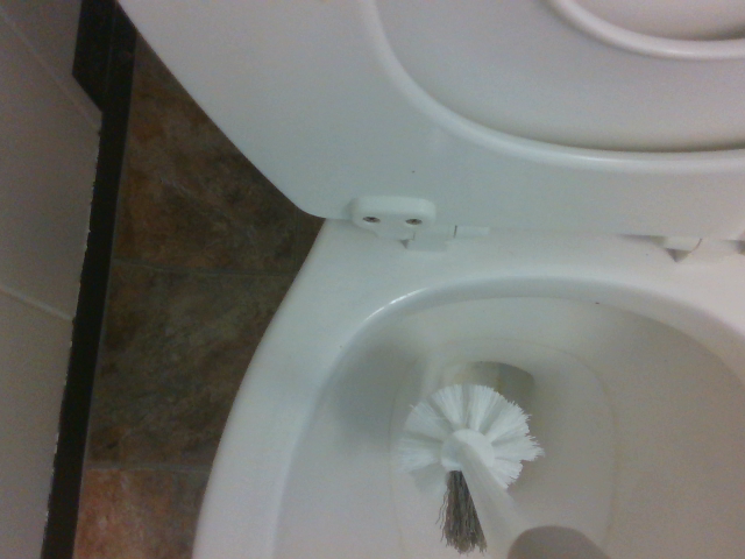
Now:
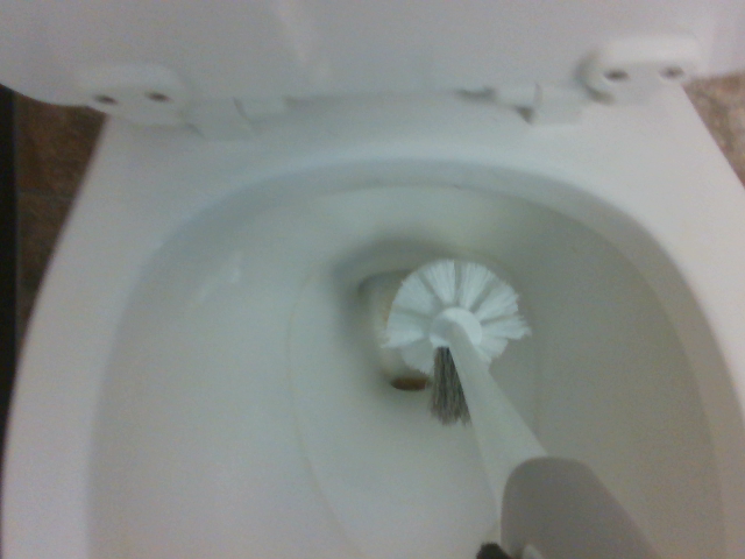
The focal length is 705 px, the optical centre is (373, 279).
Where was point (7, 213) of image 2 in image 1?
[102, 278]
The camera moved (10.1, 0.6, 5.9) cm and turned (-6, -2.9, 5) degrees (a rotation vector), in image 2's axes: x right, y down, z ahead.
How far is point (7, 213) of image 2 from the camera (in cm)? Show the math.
Match in image 1: (102, 278)
Lens distortion: small
With the camera's turn undone = (102, 278) rotated by (6, 2.9, -5) degrees = (139, 226)
Parallax in x = 139 - 7 = 132 px
Pixels from centre = 139 - 373 = -234 px
Depth = (focal length · move right - pixels from centre · move ahead) / parallax = (705 · 10.1 - (-234) · 5.9) / 132 = (7120.5 - (-1380.6)) / 132 = 8501.1 / 132 = 64.4 cm
